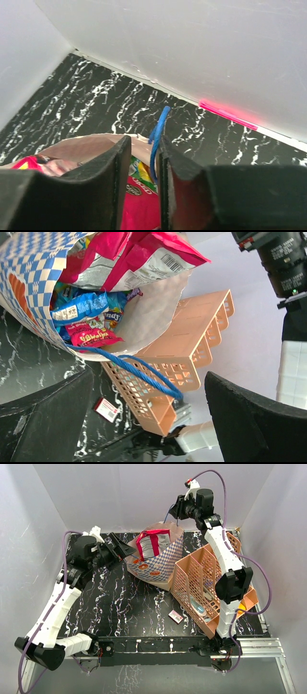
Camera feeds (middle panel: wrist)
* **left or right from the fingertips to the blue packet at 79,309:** left
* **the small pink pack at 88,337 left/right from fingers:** left: 11.2 cm
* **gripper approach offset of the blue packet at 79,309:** 17.8 cm
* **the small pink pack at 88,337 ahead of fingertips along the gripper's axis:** 15.7 cm
